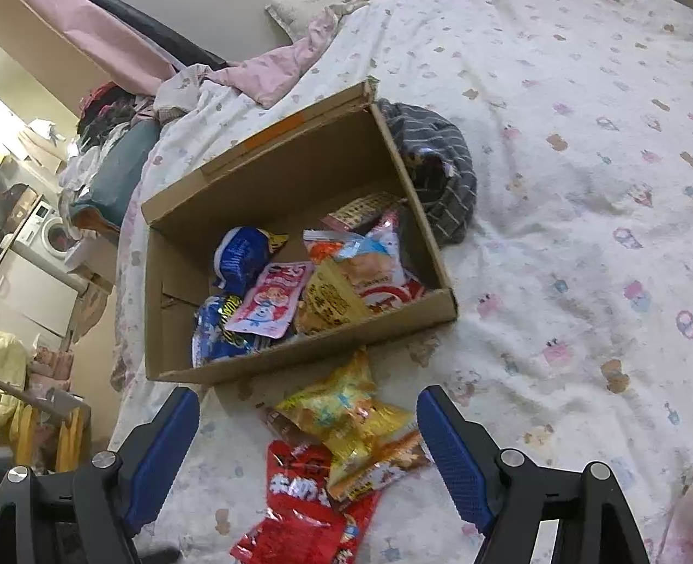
Of the point at (194, 555) and the point at (38, 262), the more remote from the camera is the point at (38, 262).
Taking depth into account, the point at (38, 262) and the point at (194, 555) are 280.6 cm apart.
From the viewpoint of this photo, the point at (423, 414) is 10.6 cm away.
The vector from the point at (423, 414) to the point at (413, 345) has a length of 17.0 cm.
The distance from the camera to the point at (592, 277) comes out to 22.4 cm.
Relative to the camera, the point at (358, 53) sits at a depth of 59.9 cm.
